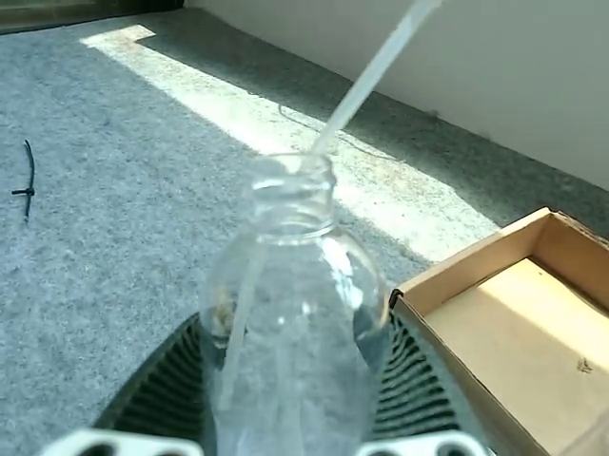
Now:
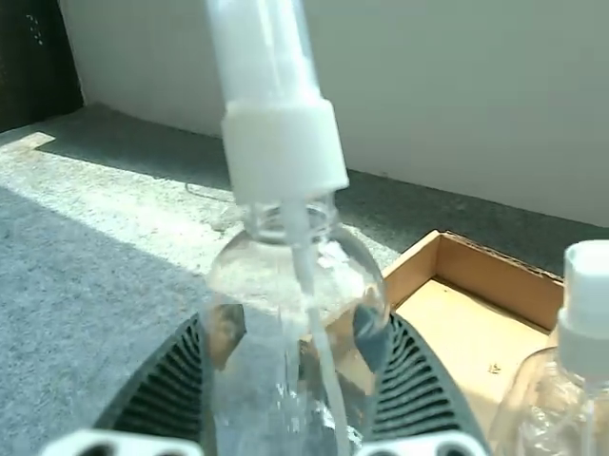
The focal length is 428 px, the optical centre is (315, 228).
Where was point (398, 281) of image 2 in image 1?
[492, 254]
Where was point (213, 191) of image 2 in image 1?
[306, 118]
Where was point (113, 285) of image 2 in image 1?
[204, 192]
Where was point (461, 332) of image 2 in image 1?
[551, 317]
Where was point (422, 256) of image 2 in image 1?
[525, 233]
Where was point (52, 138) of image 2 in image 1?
[153, 33]
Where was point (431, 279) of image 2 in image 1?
[526, 258]
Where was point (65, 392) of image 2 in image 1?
[155, 283]
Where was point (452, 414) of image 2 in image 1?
on the gripper
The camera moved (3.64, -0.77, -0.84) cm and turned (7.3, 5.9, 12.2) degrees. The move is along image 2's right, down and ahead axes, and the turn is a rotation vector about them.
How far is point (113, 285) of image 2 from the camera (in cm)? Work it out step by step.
Match in image 1: (204, 192)
Lens distortion: small
Corrected for the turn = (204, 192) rotated by (-7.3, -5.9, -12.2) degrees = (156, 276)
Shift in x = 156 - 113 = 43 px
Pixels from centre = 156 - 315 = -159 px
Depth = (focal length * move right - pixels from centre * move ahead) / shift = (428 * 3.64 - (-159) * (-0.84)) / 43 = (1557.92 - 133.56) / 43 = 1424.36 / 43 = 33.1 cm
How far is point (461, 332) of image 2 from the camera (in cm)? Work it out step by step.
Match in image 1: (551, 317)
Lens distortion: small
Corrected for the turn = (551, 317) rotated by (-7.3, -5.9, -12.2) degrees = (521, 322)
Shift in x = 521 - 461 = 60 px
Pixels from centre = 521 - 315 = 206 px
Depth = (focal length * move right - pixels from centre * move ahead) / shift = (428 * 3.64 - 206 * (-0.84)) / 60 = (1557.92 - (-173.04)) / 60 = 1730.96 / 60 = 28.8 cm
